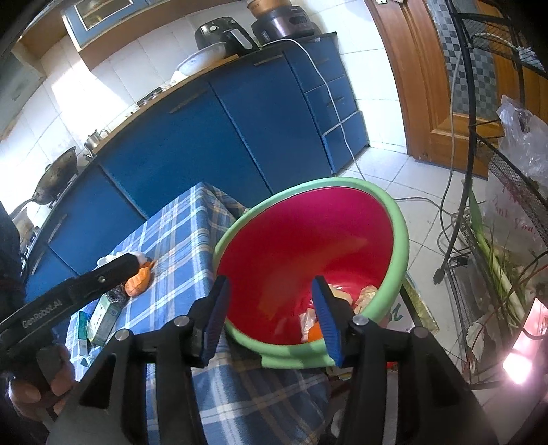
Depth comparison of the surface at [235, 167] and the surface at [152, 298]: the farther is the surface at [235, 167].
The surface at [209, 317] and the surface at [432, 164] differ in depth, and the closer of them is the surface at [209, 317].
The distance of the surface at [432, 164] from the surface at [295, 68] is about 34.6 in.
